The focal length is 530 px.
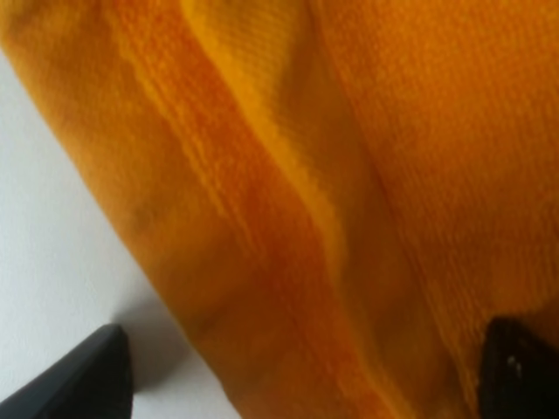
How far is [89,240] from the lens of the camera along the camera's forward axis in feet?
0.40

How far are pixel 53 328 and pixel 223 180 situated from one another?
0.07 metres

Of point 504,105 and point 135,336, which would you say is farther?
point 135,336

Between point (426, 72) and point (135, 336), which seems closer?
point (426, 72)

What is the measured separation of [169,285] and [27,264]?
0.145ft

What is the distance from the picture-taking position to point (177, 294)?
0.10 meters

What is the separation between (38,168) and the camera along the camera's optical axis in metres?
0.12

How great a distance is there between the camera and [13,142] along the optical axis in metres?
0.12

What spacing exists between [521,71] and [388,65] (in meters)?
0.02

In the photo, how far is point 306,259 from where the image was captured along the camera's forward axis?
3.88 inches

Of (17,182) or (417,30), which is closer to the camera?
(417,30)

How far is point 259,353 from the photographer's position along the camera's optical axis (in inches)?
4.12

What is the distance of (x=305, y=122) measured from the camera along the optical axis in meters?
0.09

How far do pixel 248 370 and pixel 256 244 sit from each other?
2.6 cm

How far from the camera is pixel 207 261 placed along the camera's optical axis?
100 millimetres

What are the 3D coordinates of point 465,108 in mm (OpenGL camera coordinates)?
(31, 17, -89)

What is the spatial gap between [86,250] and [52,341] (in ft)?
0.08

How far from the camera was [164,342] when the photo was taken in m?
0.13

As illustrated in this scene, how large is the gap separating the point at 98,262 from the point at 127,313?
1.4cm

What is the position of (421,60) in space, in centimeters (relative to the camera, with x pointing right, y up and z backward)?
(2.4, 2.5, -8.9)

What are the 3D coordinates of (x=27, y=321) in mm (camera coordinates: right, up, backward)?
(-60, -27, -129)
